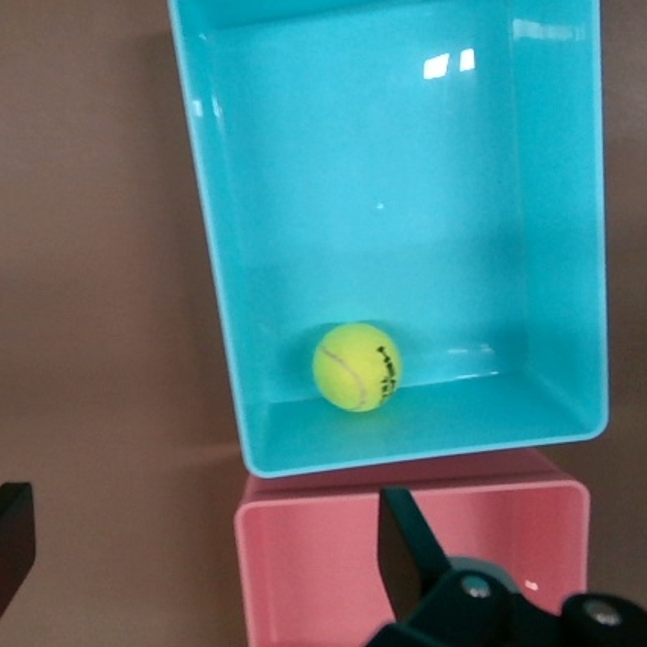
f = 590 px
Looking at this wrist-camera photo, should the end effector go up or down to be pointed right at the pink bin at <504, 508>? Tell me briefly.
Should be down.
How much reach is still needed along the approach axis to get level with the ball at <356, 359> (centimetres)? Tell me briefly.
About 25.7 cm.
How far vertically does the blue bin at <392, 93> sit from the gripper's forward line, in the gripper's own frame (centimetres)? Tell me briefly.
That's 17.0 cm up, gripper frame.
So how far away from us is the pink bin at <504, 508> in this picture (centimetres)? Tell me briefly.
Its depth is about 49.9 cm.
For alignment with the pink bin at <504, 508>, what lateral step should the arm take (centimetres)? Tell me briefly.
Roughly 23.2 cm right.
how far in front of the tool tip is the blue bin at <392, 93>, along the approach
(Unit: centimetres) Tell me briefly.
28.9 cm.
